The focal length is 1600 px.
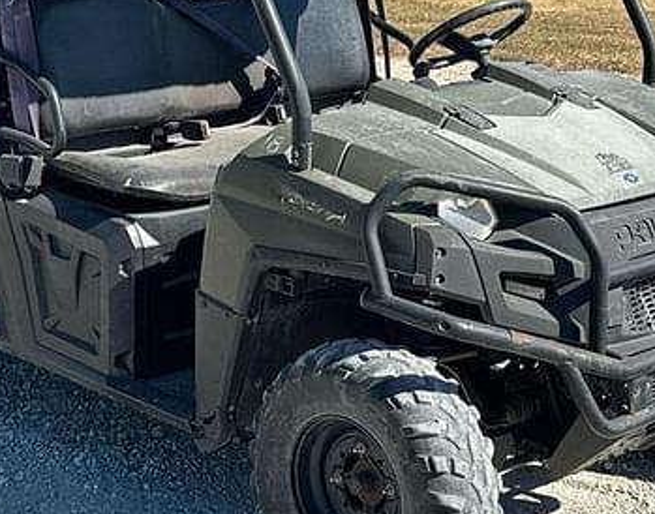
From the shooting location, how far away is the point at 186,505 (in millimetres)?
4754

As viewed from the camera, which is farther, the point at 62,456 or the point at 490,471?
the point at 62,456

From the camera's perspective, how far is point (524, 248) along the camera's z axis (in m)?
3.93

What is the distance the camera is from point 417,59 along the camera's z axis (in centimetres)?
518

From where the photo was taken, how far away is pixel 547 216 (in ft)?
13.1

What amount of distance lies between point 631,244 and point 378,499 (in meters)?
0.90

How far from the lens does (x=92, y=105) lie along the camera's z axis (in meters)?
4.97

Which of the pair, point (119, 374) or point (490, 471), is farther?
point (119, 374)

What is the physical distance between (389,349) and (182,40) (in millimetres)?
1666

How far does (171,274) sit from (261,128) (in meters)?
0.87

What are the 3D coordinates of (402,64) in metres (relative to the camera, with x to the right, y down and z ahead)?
(0.58, -1.48, 12.34)

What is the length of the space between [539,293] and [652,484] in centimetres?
130

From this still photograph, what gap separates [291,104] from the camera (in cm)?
404

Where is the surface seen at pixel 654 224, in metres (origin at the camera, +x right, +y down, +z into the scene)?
(0.83, -0.08, 4.10)

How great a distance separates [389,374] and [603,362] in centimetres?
51

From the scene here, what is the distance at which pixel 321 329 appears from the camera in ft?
14.5

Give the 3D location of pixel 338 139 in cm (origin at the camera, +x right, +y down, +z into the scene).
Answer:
(3, -31, 418)

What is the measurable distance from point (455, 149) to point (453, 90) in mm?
517

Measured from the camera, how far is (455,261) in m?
3.81

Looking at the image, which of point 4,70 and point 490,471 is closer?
point 490,471

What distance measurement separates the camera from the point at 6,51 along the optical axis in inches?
196
